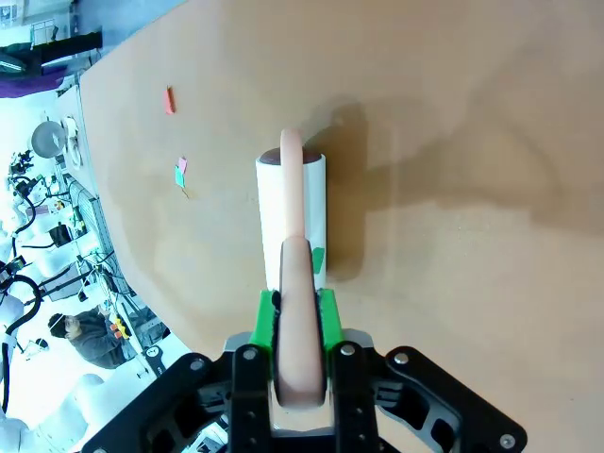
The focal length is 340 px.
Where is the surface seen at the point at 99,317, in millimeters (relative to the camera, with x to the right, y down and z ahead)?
(-1837, 759, 2663)

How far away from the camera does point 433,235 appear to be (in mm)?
196

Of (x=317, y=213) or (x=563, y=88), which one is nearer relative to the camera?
(x=563, y=88)

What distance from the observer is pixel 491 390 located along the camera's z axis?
0.645 ft

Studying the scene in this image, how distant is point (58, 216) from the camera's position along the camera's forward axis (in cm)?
222.2

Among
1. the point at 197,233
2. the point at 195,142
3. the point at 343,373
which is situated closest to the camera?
the point at 343,373

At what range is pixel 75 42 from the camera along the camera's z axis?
285.5 cm

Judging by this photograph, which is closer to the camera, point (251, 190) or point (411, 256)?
point (411, 256)

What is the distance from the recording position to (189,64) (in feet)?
1.024

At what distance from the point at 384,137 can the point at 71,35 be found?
5.702 metres

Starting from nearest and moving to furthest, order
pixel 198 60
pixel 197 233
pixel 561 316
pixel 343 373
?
pixel 343 373 < pixel 561 316 < pixel 198 60 < pixel 197 233

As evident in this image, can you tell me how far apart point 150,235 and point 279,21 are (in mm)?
471

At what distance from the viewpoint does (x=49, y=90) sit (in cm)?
340.7

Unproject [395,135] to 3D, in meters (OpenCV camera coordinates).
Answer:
(0.054, -0.057, 0.190)

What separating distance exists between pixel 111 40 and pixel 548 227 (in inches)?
150.48

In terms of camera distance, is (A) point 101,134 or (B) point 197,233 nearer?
(B) point 197,233

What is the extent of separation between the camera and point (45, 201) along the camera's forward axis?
10.224ft

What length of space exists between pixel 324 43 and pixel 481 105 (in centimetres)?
10.8

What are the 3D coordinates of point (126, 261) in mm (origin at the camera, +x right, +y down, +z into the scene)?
(-458, 74, 813)

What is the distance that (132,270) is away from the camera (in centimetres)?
79.3

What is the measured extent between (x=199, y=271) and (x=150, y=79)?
27.0 centimetres

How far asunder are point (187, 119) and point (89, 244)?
170.4cm

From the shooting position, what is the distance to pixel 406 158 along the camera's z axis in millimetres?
191
